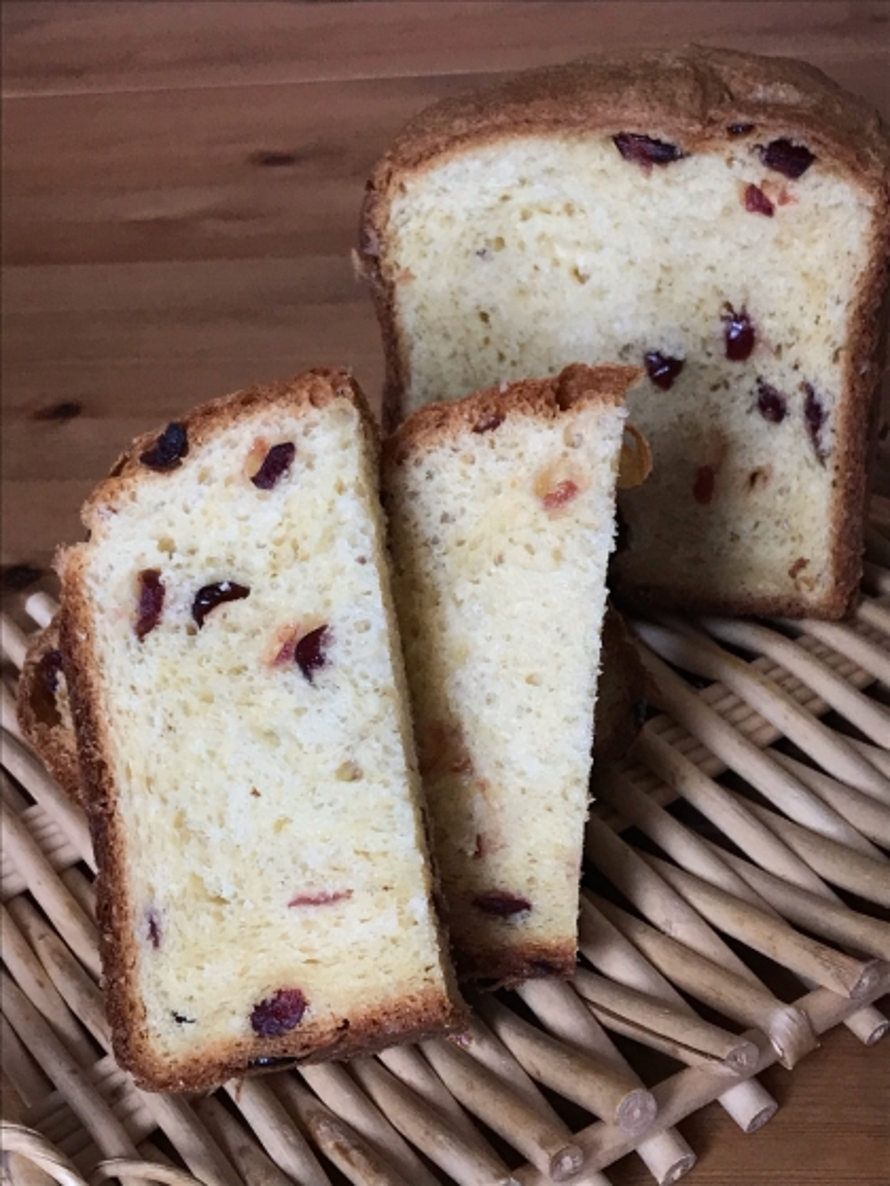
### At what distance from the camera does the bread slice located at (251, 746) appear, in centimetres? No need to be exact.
37 centimetres

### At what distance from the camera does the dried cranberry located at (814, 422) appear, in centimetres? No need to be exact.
44 centimetres

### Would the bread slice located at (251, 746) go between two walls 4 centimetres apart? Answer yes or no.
No

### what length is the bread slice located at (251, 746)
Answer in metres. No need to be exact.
0.12 metres

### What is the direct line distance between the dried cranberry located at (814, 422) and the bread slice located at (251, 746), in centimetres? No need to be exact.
14 centimetres

